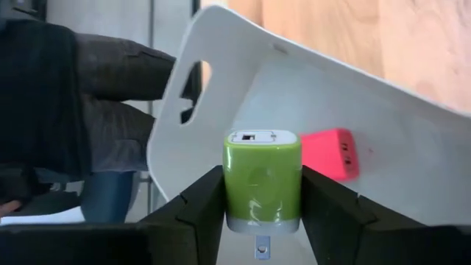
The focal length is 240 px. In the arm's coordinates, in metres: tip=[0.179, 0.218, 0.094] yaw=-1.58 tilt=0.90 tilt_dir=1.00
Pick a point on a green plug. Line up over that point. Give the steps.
Green plug: pixel (262, 181)
Spot straight below the gripper: (337, 166)
Gap right in the image ~ 0.019 m, ignoring height (the point only appears left of the landing spot because of the viewpoint)
Gap up in the image ~ 0.000 m
Image right, in the arm's axes = (cos(yaw), sin(yaw)) = (cos(-1.58), sin(-1.58)) = (-0.009, -1.000)
Image up, in the arm's axes = (-sin(yaw), cos(yaw)) = (1.000, -0.009)
Move = gap right * image right + gap up * image up = 0.019 * (-0.009, -1.000) + 0.000 * (1.000, -0.009) = (0.000, -0.019) m
Goal = tip + move = (0.179, 0.218) + (0.000, -0.019) = (0.179, 0.199) m
Distance to move = sqrt(0.000**2 + (-0.019)**2) = 0.019 m
Lined up before moving (within 0.02 m)? 0.019 < 0.02, so yes
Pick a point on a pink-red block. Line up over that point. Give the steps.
Pink-red block: pixel (328, 154)
Spot straight below the gripper: (337, 166)
Gap right in the image ~ 0.010 m, ignoring height (the point only appears left of the landing spot because of the viewpoint)
Gap up in the image ~ 0.009 m
Image right, in the arm's axes = (cos(yaw), sin(yaw)) = (cos(-1.58), sin(-1.58)) = (-0.009, -1.000)
Image up, in the arm's axes = (-sin(yaw), cos(yaw)) = (1.000, -0.009)
Move = gap right * image right + gap up * image up = 0.010 * (-0.009, -1.000) + 0.009 * (1.000, -0.009) = (0.009, -0.010) m
Goal = tip + move = (0.179, 0.218) + (0.009, -0.010) = (0.188, 0.208) m
Distance to move = sqrt(0.009**2 + (-0.010)**2) = 0.013 m
Lined up before moving (within 0.02 m)? 0.013 < 0.02, so yes
